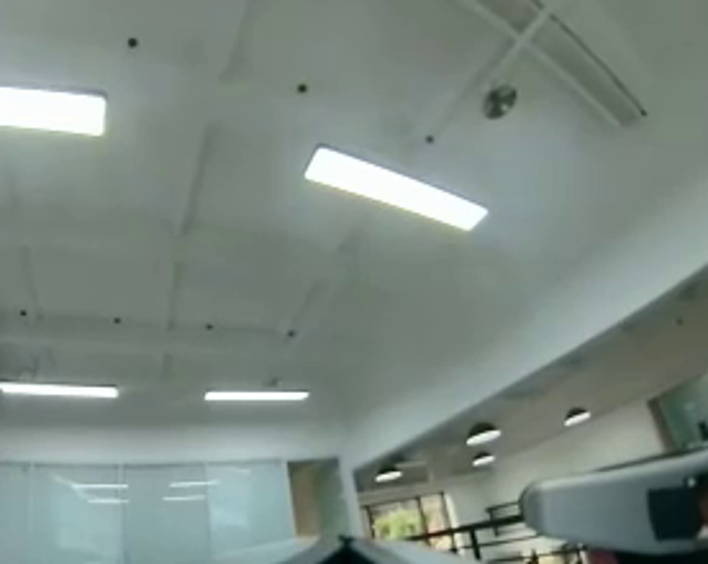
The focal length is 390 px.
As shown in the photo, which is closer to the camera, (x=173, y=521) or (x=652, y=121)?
(x=652, y=121)

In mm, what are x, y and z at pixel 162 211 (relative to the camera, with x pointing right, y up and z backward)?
(-1408, 561, -2718)

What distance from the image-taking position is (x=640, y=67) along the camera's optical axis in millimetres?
2132

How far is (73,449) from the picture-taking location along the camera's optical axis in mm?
3395

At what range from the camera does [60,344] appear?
332.8cm

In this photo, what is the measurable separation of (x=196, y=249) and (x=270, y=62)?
5.266 feet

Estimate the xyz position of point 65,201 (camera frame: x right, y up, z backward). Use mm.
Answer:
(-2027, 649, -2377)

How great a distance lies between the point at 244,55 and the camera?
2050mm

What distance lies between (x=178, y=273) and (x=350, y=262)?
1535 mm

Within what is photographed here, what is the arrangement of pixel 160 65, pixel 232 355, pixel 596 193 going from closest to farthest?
pixel 160 65 → pixel 596 193 → pixel 232 355

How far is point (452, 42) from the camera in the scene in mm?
2199

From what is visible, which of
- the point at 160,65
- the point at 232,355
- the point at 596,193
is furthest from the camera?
the point at 232,355

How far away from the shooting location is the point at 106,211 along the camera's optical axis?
2.560 metres

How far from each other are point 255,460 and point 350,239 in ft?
9.741

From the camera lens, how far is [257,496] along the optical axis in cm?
399.0

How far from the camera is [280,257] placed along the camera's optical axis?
334.2 cm

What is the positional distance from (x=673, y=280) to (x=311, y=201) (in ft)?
8.851

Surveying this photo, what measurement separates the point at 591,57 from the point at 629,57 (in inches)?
12.29

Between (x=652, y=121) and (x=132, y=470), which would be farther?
(x=132, y=470)

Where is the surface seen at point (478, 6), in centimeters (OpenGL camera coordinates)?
(64.4, 145.8, -182.9)

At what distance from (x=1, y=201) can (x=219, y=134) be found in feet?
5.431

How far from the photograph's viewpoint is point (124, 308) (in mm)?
3373

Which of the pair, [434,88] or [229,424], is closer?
[434,88]
